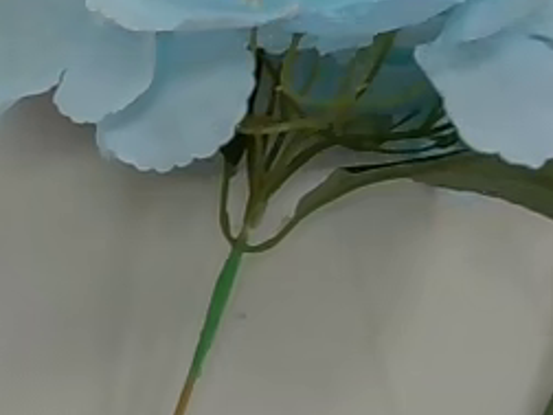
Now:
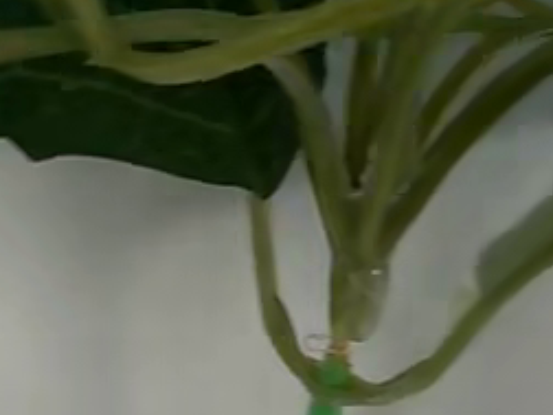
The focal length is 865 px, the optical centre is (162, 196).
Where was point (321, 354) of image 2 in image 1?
[237, 234]
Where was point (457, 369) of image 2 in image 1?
[284, 249]
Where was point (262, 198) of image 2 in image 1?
[225, 166]
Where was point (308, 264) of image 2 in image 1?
[236, 196]
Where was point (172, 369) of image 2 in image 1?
[178, 233]
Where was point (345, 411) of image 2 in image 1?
[242, 255]
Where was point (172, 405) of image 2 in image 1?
[175, 248]
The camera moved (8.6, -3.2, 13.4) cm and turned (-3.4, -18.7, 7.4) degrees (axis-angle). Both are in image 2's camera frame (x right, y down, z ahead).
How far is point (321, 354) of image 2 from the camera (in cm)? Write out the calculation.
Same point in image 1: (237, 234)
Lens distortion: small
With the camera's turn undone = (237, 234) rotated by (3.4, 18.7, -7.4) degrees = (541, 153)
Parallax in x = 541 - 321 = 220 px
Pixels from centre = 541 - 162 = 379 px
Depth = (focal length · move right - pixels from centre · move ahead) / parallax = (865 · 8.6 - 379 · 13.4) / 220 = (7439 - 5078.6) / 220 = 2360.4 / 220 = 10.7 cm
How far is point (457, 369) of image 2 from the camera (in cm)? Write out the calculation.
Same point in image 1: (284, 249)
Lens distortion: small
With the camera's turn undone = (284, 249) rotated by (3.4, 18.7, -7.4) degrees = (600, 163)
Parallax in y = 163 - 369 = -206 px
Pixels from centre = 163 - 196 = -33 px
Depth = (focal length · move down - pixels from centre · move ahead) / parallax = (865 · (-3.2) - (-33) · 13.4) / (-206) = (-2768 - (-442.2)) / (-206) = -2325.8 / (-206) = 11.3 cm
